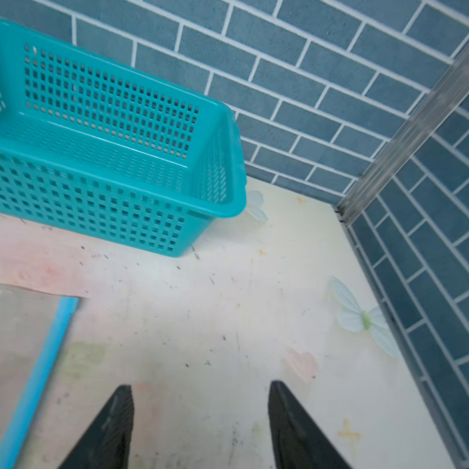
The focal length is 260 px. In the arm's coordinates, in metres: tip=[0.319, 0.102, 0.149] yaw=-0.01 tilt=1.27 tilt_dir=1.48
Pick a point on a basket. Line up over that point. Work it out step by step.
Basket: at (22, 127)
Going straight down, the gripper lands at: (142, 465)
Error right in the image ≈ -0.232 m
Error up in the image ≈ 0.365 m
Image right, in the arm's axes = (cos(yaw), sin(yaw)) = (cos(-0.01), sin(-0.01)) = (1.000, -0.010)
Image up, in the arm's axes = (-sin(yaw), cos(yaw)) = (0.010, 1.000)
Move = error right * image right + error up * image up = -0.232 * (1.000, -0.010) + 0.365 * (0.010, 1.000) = (-0.228, 0.367) m
Target = tip + move = (0.319, 0.102) + (-0.228, 0.367) = (0.091, 0.469) m
Distance to move = sqrt((-0.228)^2 + 0.367^2) = 0.432 m
Lined up before moving (within 0.02 m)? 0.432 >= 0.02, so no
